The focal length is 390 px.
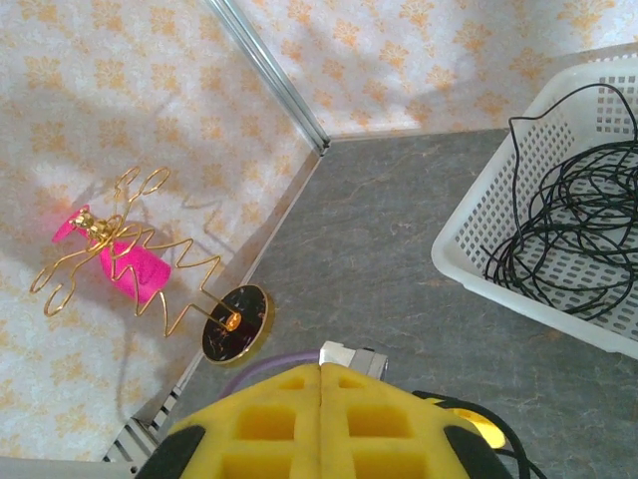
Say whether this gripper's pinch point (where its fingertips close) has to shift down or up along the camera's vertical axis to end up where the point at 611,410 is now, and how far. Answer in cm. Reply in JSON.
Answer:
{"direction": "down", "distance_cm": 13.2}

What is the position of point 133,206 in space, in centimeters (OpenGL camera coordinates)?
(-33.7, 5.4, -68.9)

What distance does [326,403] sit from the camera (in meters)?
0.071

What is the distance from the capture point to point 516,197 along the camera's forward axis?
51.3 centimetres

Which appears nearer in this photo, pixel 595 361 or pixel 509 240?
pixel 595 361

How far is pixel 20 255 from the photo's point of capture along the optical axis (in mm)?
581

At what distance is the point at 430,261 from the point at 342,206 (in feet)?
0.794

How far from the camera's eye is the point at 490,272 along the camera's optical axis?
50.2 centimetres

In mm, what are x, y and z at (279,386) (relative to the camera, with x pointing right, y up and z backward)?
(-9, -30, -78)

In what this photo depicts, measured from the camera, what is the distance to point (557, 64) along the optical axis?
552mm

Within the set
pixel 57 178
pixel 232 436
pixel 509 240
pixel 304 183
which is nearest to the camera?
pixel 232 436

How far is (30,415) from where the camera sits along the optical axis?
61.6 cm

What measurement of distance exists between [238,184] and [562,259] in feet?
2.029

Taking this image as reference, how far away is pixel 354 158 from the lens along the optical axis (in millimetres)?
839

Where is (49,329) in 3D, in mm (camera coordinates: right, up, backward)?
(-439, -150, -619)

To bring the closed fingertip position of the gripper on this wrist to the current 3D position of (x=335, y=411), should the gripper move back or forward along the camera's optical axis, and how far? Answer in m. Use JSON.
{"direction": "back", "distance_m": 0.025}

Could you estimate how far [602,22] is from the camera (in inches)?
19.09

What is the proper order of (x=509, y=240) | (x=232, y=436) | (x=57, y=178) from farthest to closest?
(x=57, y=178) > (x=509, y=240) > (x=232, y=436)

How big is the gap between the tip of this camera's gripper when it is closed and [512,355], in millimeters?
426

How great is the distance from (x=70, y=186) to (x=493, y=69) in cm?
69.5

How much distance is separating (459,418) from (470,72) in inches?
26.58

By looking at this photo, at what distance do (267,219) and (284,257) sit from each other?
175 mm

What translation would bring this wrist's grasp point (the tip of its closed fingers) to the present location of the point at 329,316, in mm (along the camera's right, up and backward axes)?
(10, -93, -527)

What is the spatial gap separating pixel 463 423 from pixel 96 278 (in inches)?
28.49

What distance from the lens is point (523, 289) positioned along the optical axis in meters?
0.470

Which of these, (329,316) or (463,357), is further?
(329,316)

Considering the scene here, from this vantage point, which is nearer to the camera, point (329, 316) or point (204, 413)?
point (204, 413)
